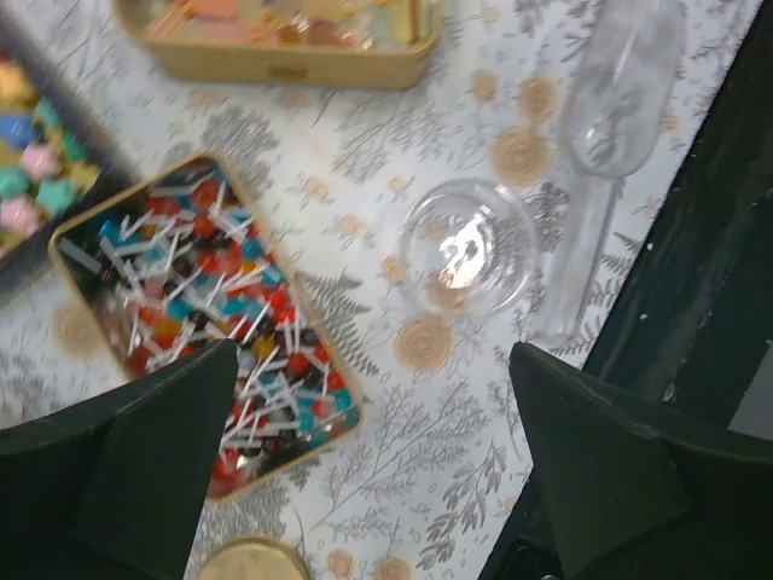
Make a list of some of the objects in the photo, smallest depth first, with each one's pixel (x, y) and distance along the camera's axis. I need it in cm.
- beige plastic container: [182, 58]; 27.9 cm
- black candy tray: [28, 259]; 28.2 cm
- lollipop container: [70, 247]; 28.5 cm
- clear plastic scoop: [610, 120]; 33.0 cm
- clear plastic cup: [468, 248]; 33.2 cm

